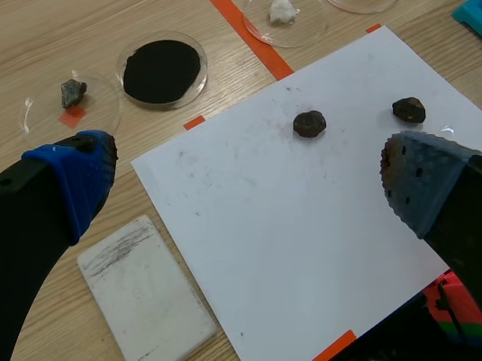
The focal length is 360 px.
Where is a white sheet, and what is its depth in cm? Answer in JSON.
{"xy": [288, 227], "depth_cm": 28.7}
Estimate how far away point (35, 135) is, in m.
0.329
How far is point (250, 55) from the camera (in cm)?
36.6
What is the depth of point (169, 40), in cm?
37.5
